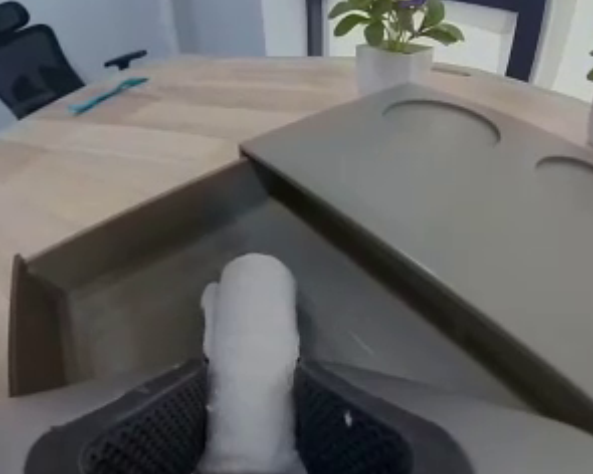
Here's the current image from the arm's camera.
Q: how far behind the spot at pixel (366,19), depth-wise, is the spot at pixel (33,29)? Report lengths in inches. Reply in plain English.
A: The spot at pixel (33,29) is farther by 26.9 inches.
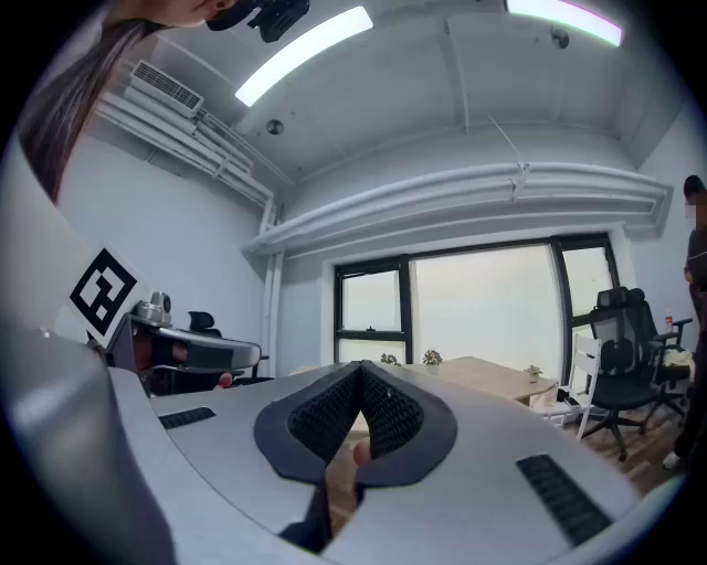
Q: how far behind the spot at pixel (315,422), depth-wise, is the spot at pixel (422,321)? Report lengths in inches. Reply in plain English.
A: The spot at pixel (422,321) is farther by 63.1 inches.
